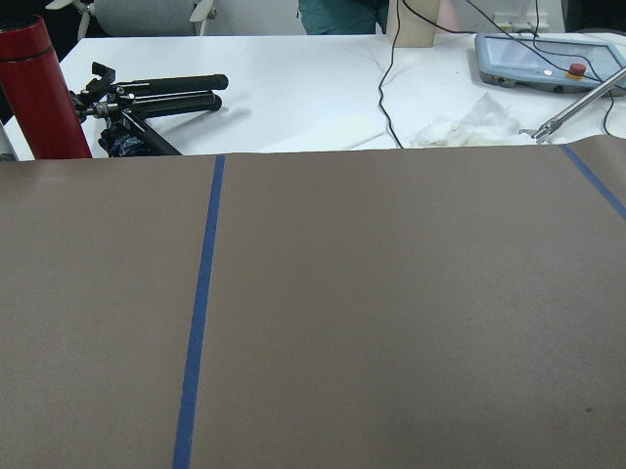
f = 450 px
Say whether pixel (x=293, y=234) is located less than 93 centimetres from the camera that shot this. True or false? True.
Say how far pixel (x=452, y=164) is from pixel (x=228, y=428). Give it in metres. Around 0.363 metres.
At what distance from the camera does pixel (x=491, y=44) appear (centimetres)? Around 99.1 centimetres.
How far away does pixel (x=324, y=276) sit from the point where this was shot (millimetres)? Around 382 millimetres.
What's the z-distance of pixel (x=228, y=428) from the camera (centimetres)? Around 28.7 centimetres.
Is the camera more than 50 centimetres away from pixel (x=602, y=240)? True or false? False.
